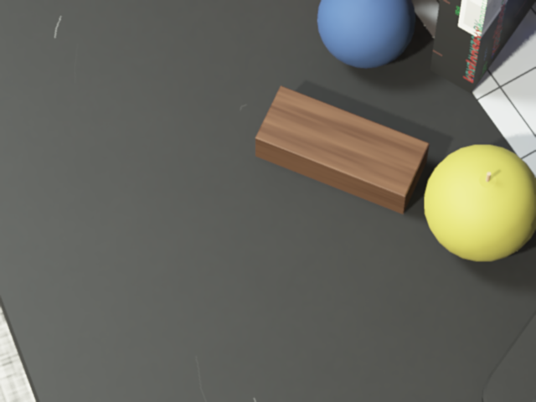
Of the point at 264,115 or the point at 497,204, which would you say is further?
the point at 264,115

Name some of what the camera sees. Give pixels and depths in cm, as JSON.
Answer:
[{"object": "block", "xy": [342, 149], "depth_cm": 152.5}]

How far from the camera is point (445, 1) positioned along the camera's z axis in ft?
4.880

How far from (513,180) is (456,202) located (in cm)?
4.0

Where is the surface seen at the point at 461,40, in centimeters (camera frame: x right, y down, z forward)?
(12.8, -10.6, 151.8)

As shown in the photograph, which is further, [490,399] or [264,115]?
[264,115]

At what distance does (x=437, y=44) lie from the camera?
5.063ft

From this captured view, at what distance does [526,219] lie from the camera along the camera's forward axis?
1476 mm

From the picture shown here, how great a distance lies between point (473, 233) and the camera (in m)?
1.471

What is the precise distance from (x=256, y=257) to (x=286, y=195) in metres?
0.049

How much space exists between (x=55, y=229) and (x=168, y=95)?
0.125 meters

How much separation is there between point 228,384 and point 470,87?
26.8cm

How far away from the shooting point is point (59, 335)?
4.929 ft

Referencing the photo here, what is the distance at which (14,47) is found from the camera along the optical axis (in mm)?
1590

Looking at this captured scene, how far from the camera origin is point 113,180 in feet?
5.079

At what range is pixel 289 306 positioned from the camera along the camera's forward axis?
151.0cm

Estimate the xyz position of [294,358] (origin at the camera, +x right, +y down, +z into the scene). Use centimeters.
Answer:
(1.7, 10.3, 149.5)
